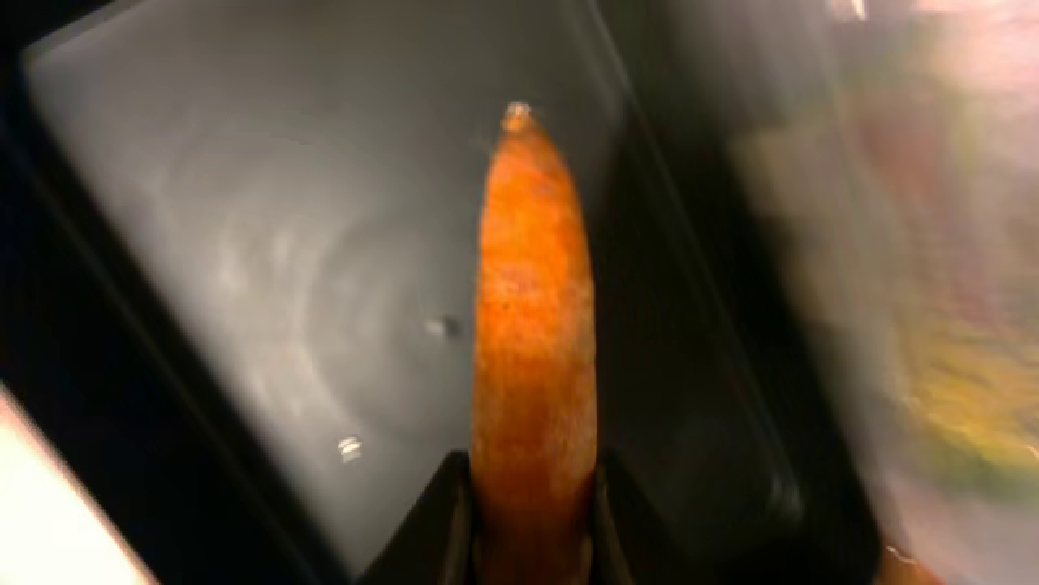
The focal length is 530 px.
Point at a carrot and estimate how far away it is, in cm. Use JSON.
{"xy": [536, 431], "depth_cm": 7.8}
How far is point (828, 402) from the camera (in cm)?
17.1
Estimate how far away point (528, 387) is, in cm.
7.9
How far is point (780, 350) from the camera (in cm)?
17.0
